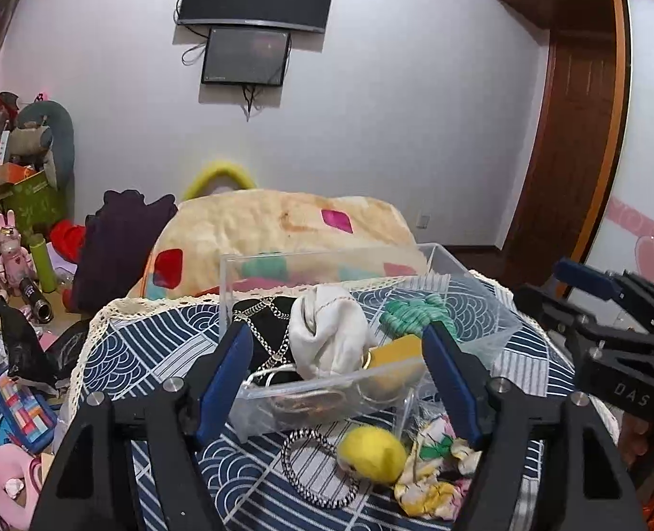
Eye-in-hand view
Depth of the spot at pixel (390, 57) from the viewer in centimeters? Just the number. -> 125.9
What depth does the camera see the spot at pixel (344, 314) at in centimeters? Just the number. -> 20.2
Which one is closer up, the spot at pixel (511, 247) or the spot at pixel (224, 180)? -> spot at pixel (224, 180)
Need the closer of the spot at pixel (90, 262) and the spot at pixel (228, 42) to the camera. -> spot at pixel (90, 262)
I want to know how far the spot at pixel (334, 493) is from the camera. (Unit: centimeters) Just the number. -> 16.4
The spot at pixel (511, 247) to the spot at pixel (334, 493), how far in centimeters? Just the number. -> 237.8
